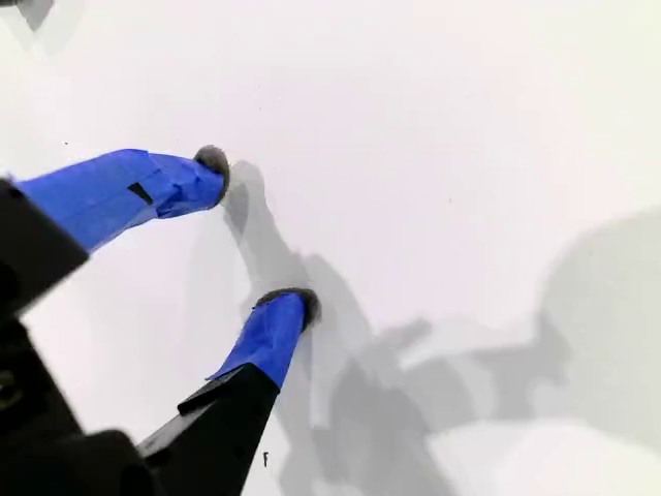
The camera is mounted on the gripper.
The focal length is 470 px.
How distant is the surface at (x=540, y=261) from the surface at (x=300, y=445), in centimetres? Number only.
10.5

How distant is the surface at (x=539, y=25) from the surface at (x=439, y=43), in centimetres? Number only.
2.2

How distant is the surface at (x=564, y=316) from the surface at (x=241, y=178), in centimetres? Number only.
10.1

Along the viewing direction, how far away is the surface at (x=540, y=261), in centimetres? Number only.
11.1

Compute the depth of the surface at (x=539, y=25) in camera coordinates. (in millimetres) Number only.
99

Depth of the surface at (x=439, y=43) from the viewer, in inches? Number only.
4.3

